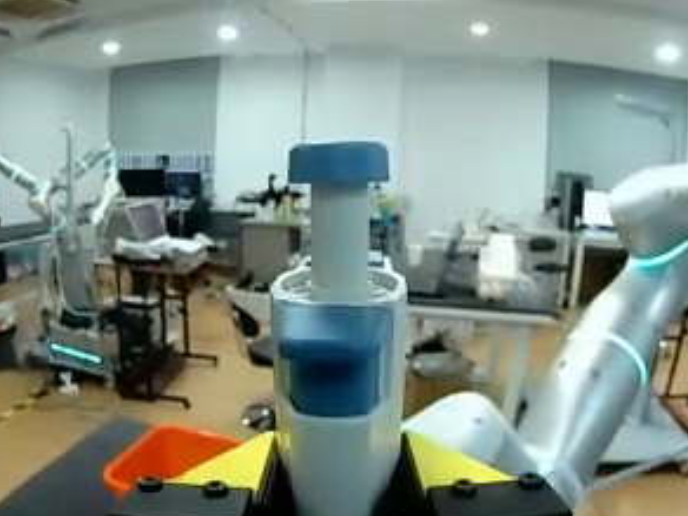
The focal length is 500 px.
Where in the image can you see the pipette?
[335, 439]

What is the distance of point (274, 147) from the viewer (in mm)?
5348

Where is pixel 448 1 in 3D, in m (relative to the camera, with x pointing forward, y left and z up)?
(3.308, -0.783, 1.898)

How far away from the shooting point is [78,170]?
10.073ft

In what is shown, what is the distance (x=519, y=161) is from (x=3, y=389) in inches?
193.06

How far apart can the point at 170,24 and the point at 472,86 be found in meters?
3.048

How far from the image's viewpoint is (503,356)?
10.468ft

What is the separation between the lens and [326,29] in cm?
428.3

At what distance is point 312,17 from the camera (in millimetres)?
3926

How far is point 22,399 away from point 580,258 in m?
4.695

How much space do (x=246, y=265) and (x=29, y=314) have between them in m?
1.823

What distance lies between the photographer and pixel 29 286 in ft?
13.960

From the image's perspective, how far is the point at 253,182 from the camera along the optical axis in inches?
214.57

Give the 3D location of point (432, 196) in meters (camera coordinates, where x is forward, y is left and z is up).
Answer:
(5.087, -0.911, 0.628)

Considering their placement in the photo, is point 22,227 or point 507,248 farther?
point 22,227

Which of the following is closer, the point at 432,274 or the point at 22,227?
the point at 432,274

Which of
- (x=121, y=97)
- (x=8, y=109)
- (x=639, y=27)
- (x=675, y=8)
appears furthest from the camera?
(x=121, y=97)

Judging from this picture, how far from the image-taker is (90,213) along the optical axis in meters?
2.988
